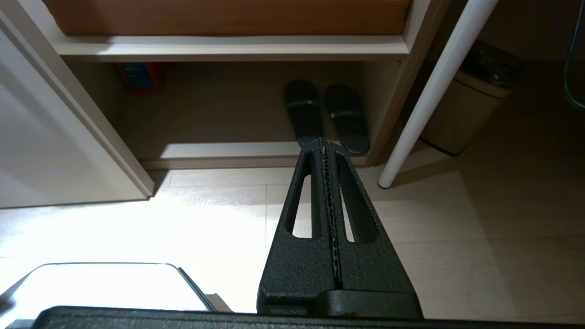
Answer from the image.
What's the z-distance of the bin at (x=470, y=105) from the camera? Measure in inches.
30.4 in

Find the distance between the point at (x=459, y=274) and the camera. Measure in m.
0.751 m

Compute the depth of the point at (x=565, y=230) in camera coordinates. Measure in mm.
816 mm

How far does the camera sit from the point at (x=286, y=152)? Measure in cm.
86.6 cm

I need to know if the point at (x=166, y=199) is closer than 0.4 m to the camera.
no

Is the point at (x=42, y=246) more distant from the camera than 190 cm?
no

